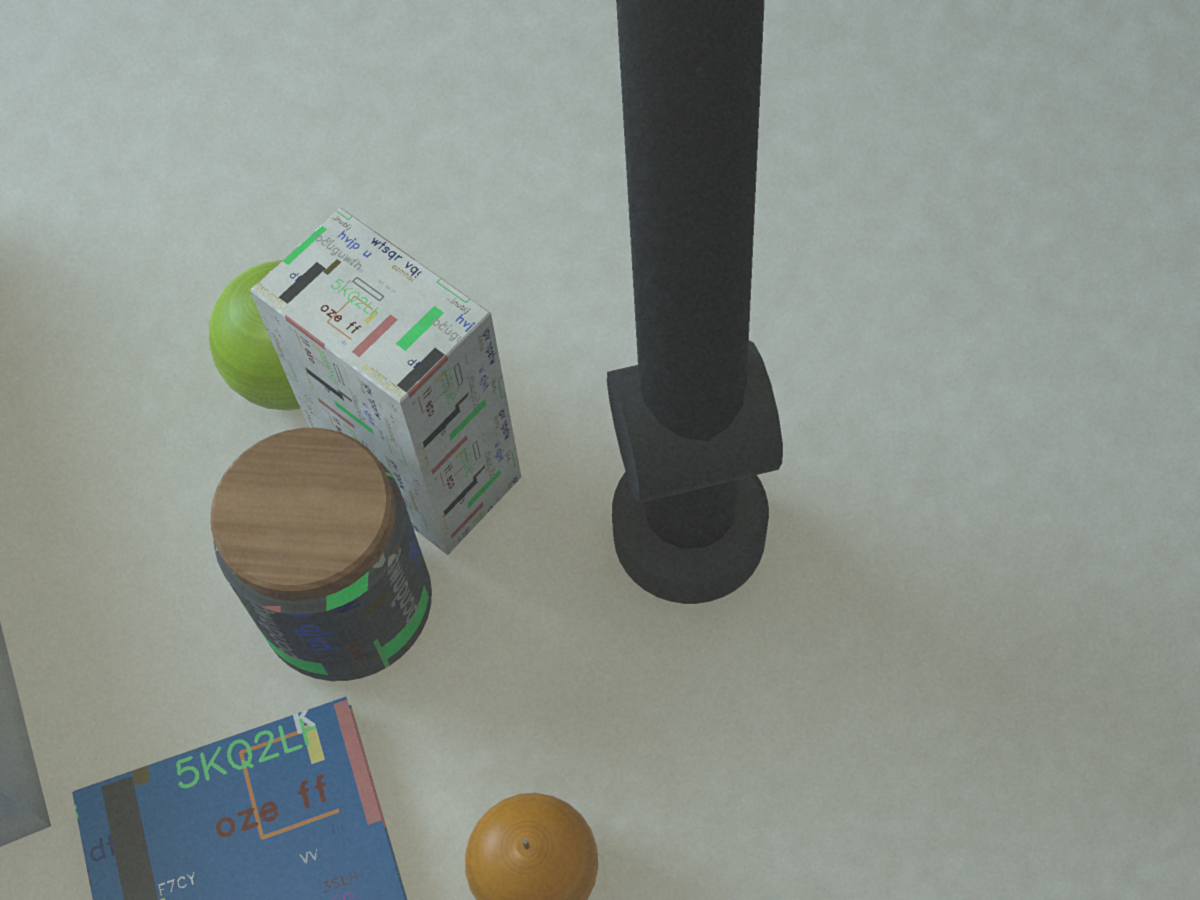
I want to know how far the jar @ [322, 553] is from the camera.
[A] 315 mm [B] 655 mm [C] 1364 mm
B
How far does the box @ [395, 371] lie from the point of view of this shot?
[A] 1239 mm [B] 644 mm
B
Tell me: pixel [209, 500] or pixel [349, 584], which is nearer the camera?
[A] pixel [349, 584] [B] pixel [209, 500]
A
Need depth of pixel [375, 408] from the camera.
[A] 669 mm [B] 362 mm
A
